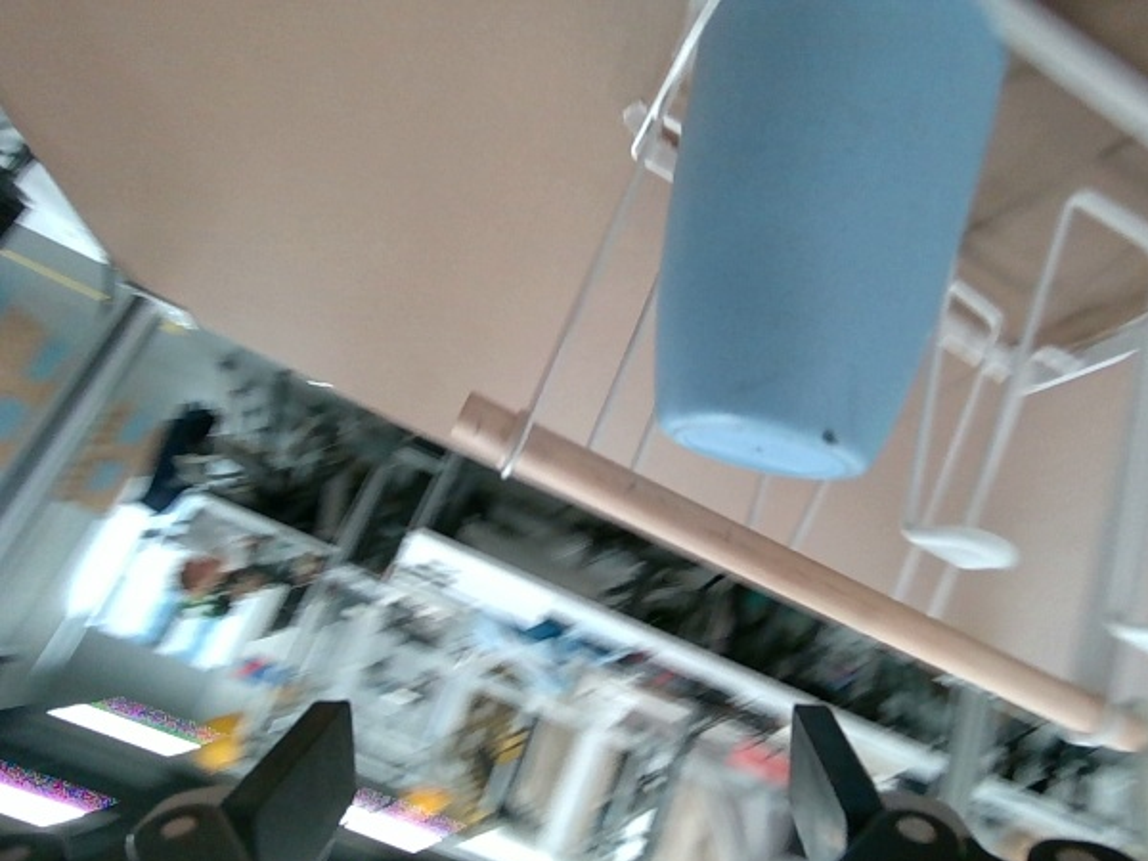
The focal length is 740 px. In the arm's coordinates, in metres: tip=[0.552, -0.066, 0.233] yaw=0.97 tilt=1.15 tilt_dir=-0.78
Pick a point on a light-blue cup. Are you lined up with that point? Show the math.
Light-blue cup: at (823, 230)
Where the gripper would land if lowered vertically: (850, 27)
Error right in the picture ≈ 0.013 m (measured in the arm's xy plane; from this camera angle, the point appears left of the landing spot)
Error up in the picture ≈ 0.048 m (measured in the arm's xy plane; from this camera angle, the point appears below the landing spot)
Picture right, in the arm's axes = (cos(yaw), sin(yaw)) = (cos(0.97), sin(0.97)) = (0.565, 0.825)
Picture up, in the arm's axes = (-sin(yaw), cos(yaw)) = (-0.825, 0.565)
Move = error right * picture right + error up * picture up = 0.013 * (0.565, 0.825) + 0.048 * (-0.825, 0.565) = (-0.032, 0.038) m
Target = tip + move = (0.552, -0.066) + (-0.032, 0.038) = (0.520, -0.028) m
Distance to move = sqrt((-0.032)^2 + 0.038^2) = 0.050 m
Lined up (within 0.02 m)? 0.050 >= 0.02, so no
